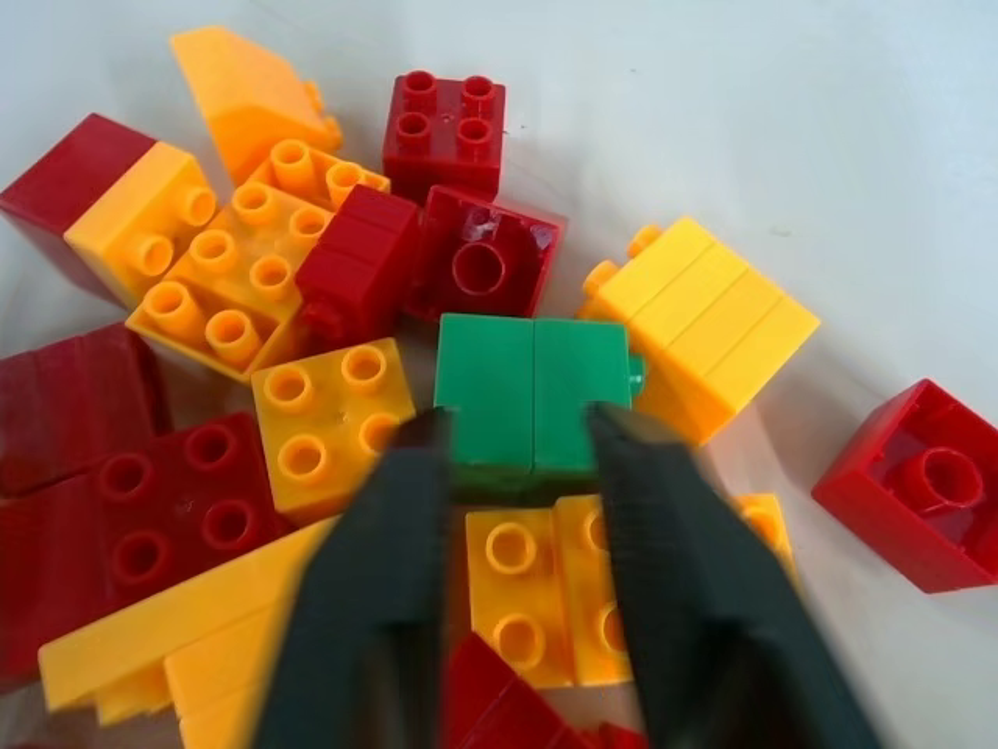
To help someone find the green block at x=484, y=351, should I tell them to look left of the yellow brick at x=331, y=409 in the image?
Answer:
no
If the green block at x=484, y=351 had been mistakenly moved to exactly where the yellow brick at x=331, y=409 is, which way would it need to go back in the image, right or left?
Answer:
right
